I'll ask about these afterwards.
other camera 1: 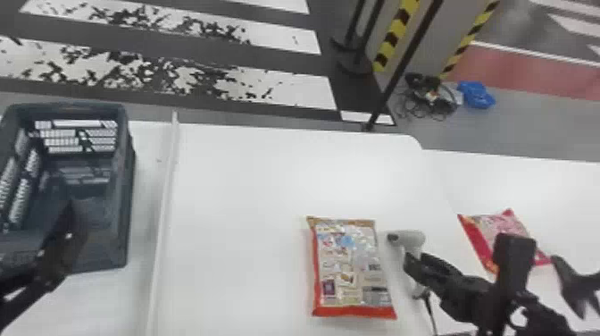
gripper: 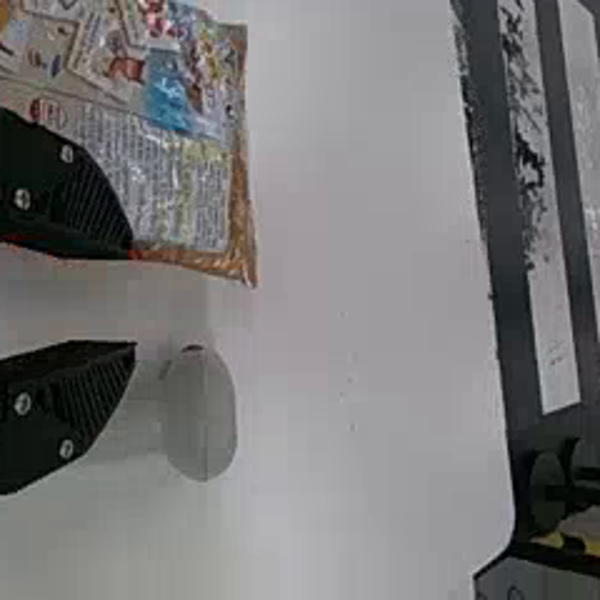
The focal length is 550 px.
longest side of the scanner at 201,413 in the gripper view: 6cm
